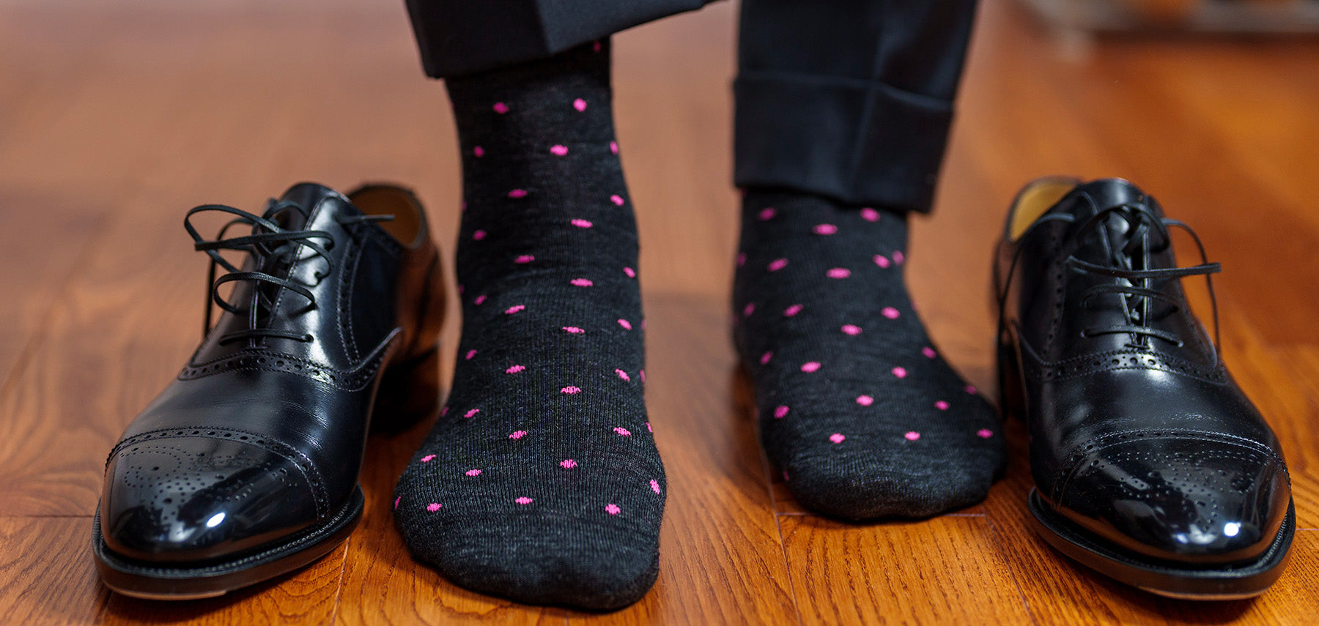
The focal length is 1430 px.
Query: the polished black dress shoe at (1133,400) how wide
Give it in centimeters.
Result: 8.9
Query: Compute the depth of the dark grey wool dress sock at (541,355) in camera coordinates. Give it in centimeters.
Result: 65.7
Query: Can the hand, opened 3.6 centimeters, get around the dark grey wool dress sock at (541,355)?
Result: No.
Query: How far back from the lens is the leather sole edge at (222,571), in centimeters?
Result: 55.7
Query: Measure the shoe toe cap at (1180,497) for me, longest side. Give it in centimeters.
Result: 9.1
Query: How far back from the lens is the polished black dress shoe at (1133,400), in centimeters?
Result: 61.0
